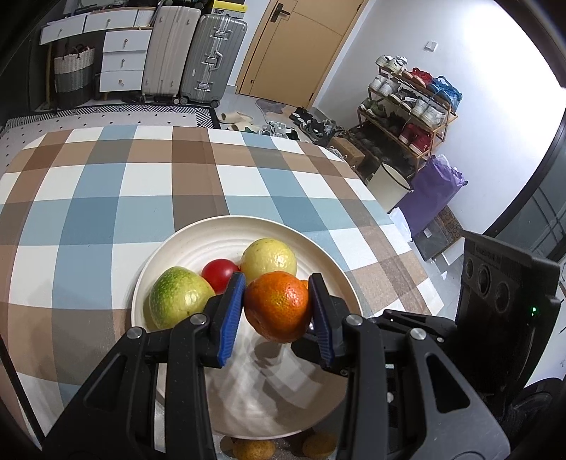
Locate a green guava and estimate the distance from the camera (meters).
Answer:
(178,297), 0.116 meters

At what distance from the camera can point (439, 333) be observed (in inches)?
4.72

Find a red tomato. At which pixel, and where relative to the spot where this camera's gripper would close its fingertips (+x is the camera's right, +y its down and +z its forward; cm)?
(219,274), offset (-4.4, 0.6, 3.0)

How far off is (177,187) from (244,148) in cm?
15.8

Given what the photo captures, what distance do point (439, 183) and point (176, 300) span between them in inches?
54.51

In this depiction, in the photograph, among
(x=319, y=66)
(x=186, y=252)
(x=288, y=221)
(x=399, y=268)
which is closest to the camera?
(x=186, y=252)

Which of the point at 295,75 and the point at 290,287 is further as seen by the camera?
the point at 295,75

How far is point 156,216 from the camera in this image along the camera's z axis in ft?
0.67

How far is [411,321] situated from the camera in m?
0.14

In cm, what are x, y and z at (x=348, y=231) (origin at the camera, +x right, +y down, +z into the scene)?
(10.8, 1.5, 31.6)

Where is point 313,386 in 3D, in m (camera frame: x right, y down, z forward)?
(0.031, 0.141, 0.145)

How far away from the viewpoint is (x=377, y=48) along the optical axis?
146.5 centimetres

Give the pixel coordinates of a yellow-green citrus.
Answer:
(269,260)

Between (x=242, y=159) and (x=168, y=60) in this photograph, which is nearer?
(x=242, y=159)

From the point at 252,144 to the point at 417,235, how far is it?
1389 millimetres

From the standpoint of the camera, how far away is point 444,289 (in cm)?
112.8

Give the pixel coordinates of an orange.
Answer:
(278,305)

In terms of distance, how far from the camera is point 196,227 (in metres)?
0.18

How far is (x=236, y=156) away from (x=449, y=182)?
1.24m

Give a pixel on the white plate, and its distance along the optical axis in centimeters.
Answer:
(184, 244), 17.5 centimeters

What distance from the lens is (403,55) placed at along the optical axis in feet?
4.11

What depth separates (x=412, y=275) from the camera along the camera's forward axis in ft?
1.01
